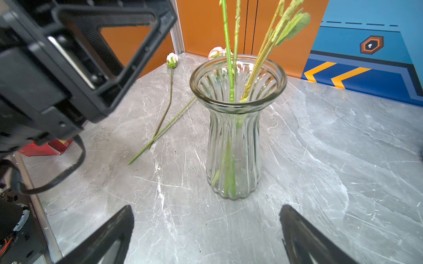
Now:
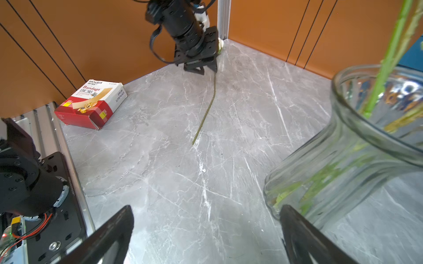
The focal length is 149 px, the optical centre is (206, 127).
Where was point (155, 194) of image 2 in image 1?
[114, 198]
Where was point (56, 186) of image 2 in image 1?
[16, 212]
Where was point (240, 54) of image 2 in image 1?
[194, 63]
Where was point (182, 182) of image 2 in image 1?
[139, 183]
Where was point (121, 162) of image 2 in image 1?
[82, 178]
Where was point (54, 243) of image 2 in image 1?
[15, 262]
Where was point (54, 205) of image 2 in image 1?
[14, 229]
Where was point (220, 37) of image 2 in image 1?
[177, 52]
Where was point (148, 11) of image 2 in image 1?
moved
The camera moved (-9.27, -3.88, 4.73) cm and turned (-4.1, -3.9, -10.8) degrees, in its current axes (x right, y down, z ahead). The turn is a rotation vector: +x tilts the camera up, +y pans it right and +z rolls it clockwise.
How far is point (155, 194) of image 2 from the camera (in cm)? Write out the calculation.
In image 1: (114, 198)
Lens distortion: small
With the camera's turn undone = (114, 198) rotated by (4.1, 3.9, 10.8) degrees = (120, 167)
Parallax in x = 120 - 155 = -35 px
Pixels from centre = 120 - 206 = -86 px
Depth = (focal length * move right - pixels from centre * move ahead) / parallax = (149 * (-9.27) - (-86) * 4.73) / (-35) = (-1381.23 - (-406.78)) / (-35) = -974.45 / (-35) = 27.8 cm
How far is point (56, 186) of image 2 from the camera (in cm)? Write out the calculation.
In image 1: (16, 212)
Lens distortion: small, but non-square pixels can throw off triangulation
Depth by eye: about 25.8 cm
